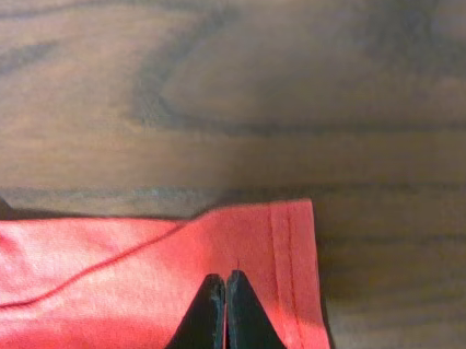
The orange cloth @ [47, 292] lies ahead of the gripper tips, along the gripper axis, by 2.7 cm.
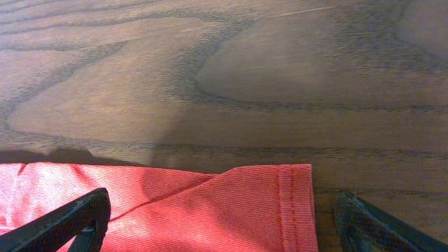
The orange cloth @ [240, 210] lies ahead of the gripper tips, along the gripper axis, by 0.7 cm.
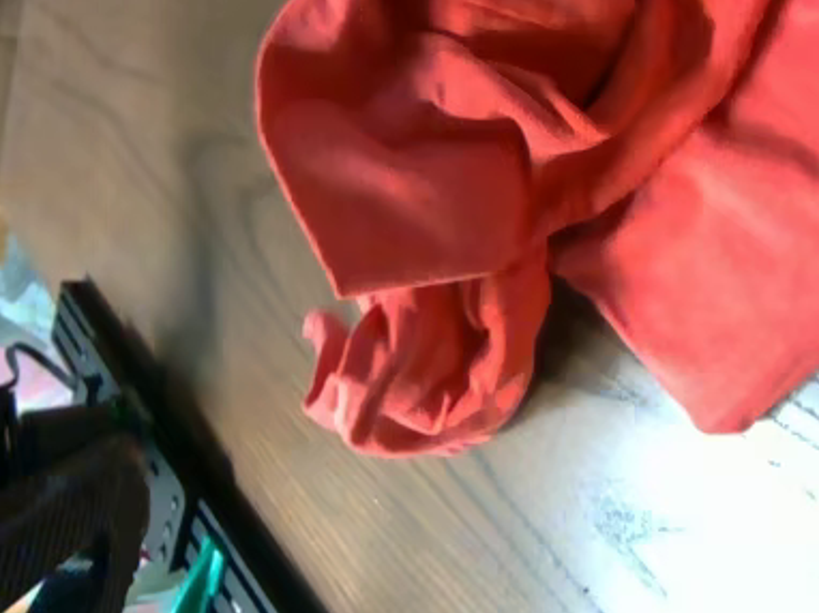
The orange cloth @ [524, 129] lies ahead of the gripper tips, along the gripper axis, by 10.8 cm.
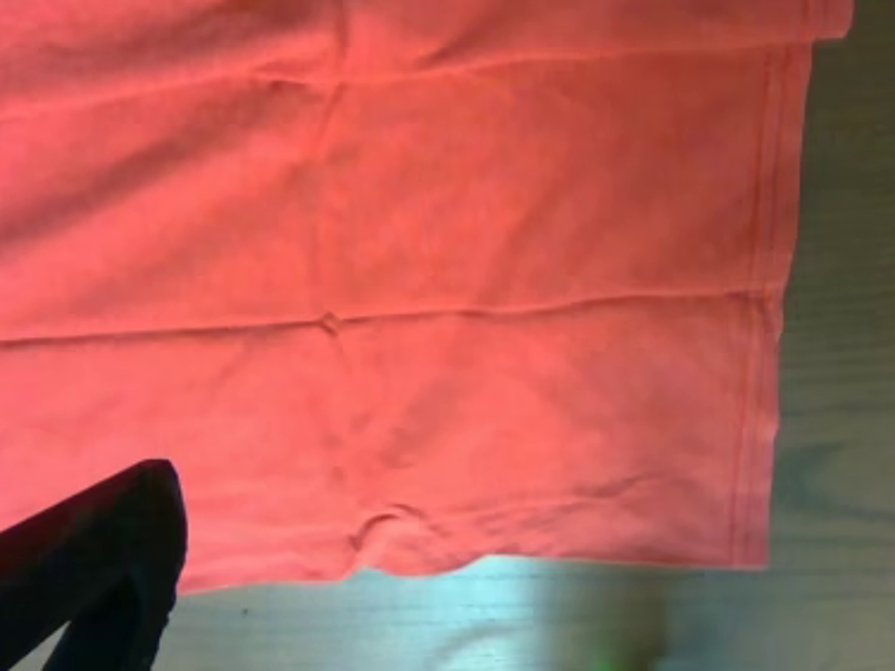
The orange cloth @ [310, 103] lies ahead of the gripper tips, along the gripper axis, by 16.8 cm.
